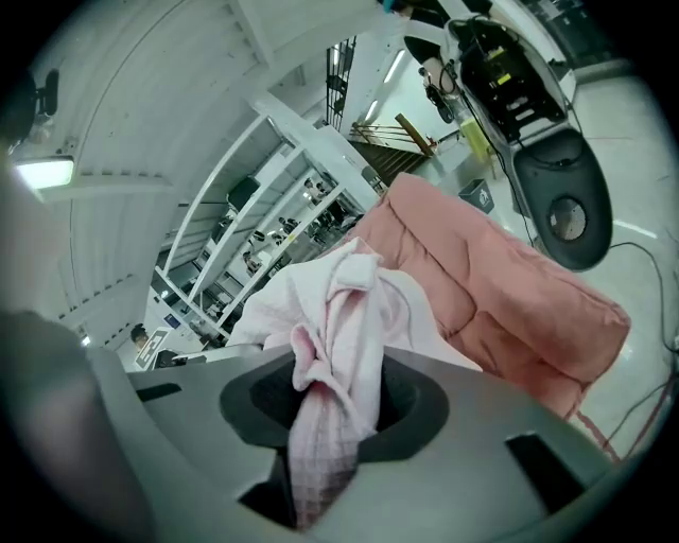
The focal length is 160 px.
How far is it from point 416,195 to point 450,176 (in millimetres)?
1837

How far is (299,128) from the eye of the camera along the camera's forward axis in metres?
1.21

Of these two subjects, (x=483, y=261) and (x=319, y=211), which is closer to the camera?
(x=483, y=261)

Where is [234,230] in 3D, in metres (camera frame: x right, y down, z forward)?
(-0.839, -0.291, 1.158)

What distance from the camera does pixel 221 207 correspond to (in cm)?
141.7

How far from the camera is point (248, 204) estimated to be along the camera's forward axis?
1053 mm

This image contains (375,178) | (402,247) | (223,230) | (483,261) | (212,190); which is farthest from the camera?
(375,178)

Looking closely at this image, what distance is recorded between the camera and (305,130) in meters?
1.22

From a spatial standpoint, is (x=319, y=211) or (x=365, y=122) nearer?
(x=319, y=211)

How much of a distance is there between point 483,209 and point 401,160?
321.1 centimetres

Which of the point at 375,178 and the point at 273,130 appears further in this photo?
the point at 375,178

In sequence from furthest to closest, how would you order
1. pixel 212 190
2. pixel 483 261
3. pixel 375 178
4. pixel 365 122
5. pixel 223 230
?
pixel 365 122, pixel 375 178, pixel 223 230, pixel 212 190, pixel 483 261

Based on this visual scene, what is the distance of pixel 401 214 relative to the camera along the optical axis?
0.48 meters

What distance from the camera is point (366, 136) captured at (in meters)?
4.34

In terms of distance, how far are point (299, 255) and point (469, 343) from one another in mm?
2362

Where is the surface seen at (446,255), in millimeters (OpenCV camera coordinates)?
(313, -33, 412)

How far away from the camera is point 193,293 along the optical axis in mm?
1250

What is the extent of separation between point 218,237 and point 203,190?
1.616 feet

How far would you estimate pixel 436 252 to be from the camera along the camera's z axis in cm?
43.5

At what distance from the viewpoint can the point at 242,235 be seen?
4.954 ft

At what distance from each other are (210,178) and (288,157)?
65.0 centimetres

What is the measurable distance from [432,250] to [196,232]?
198.6 centimetres

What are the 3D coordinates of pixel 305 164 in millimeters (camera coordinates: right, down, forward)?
(-311, -956, 1346)
